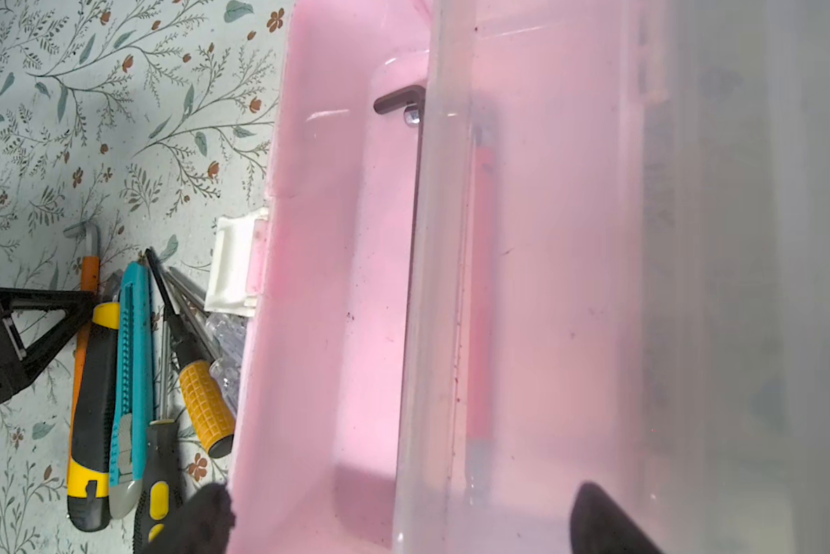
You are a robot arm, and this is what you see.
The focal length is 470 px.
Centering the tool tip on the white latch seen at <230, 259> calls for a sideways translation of 9 centimeters to the left.
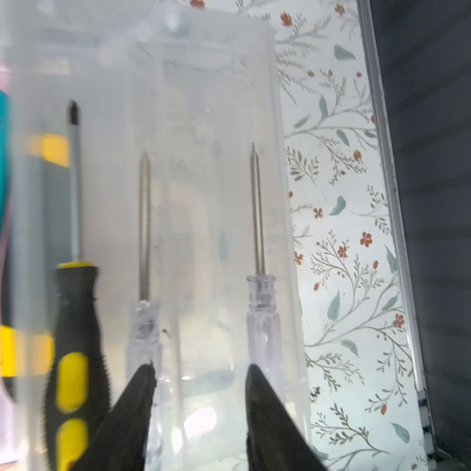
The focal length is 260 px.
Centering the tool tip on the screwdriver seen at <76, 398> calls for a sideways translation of 5 centimeters to the left.
